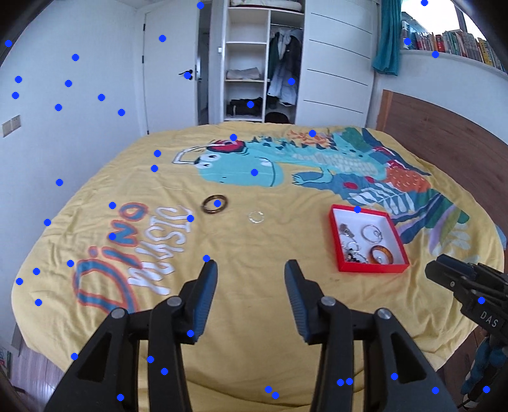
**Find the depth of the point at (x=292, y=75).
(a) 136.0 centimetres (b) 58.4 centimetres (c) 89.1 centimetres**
a

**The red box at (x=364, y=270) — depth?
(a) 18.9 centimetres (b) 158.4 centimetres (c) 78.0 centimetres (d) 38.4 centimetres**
d

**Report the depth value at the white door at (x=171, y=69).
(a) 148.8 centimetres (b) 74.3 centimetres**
a

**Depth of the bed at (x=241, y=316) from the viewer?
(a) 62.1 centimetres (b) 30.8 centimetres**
b

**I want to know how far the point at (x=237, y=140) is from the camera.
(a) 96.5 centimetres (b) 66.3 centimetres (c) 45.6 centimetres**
a

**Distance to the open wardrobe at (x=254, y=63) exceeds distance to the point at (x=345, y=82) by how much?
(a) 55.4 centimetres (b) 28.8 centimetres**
b

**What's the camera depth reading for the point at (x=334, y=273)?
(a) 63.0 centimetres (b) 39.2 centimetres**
b

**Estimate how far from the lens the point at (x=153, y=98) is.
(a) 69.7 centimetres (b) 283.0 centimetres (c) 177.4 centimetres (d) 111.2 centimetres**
c

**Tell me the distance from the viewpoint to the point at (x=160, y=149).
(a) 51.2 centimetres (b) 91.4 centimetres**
b

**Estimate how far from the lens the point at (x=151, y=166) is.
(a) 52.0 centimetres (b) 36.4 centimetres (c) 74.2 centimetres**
c

